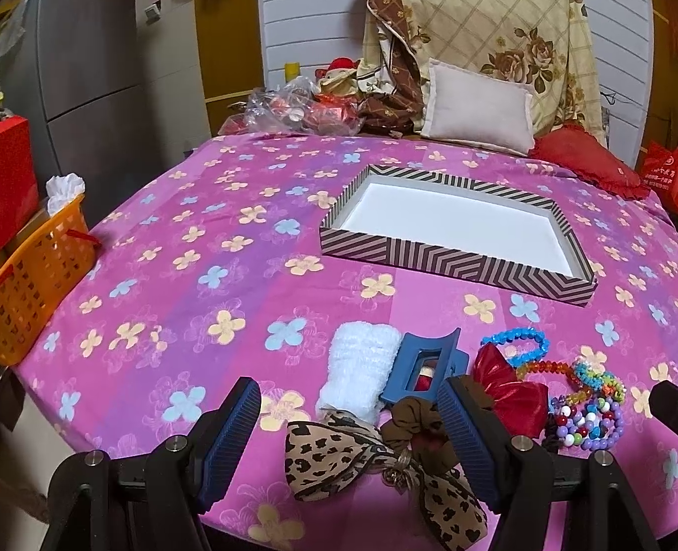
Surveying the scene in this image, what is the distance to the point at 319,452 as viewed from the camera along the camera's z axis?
150 mm

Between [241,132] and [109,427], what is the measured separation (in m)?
0.937

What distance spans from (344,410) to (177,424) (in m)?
0.139

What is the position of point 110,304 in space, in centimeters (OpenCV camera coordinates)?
(-29.5, 3.0, 31.3)

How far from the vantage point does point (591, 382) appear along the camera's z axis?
17.8cm

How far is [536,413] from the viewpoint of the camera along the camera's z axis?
0.166 m

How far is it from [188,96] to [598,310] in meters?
1.747

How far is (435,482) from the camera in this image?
5.56 inches

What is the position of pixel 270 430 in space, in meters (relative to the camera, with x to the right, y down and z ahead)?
(-0.050, 0.111, 0.198)

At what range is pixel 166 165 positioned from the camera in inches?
59.70

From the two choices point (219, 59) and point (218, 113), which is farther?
point (218, 113)

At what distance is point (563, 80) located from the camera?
28.13 inches

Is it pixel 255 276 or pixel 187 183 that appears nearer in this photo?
pixel 255 276

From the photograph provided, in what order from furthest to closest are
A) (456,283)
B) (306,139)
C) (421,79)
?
(421,79) → (306,139) → (456,283)

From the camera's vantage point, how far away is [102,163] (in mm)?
906

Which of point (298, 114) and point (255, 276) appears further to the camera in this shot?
point (298, 114)

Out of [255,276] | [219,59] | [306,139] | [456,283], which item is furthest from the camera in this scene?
[219,59]

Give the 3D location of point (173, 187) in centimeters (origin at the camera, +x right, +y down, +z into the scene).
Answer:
(-37.1, -20.3, 59.9)

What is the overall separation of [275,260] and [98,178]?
1.116 meters

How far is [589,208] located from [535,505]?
687mm

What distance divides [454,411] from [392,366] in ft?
0.363

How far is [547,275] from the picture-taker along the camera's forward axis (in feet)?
0.875

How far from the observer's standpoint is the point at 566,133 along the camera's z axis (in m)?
0.734
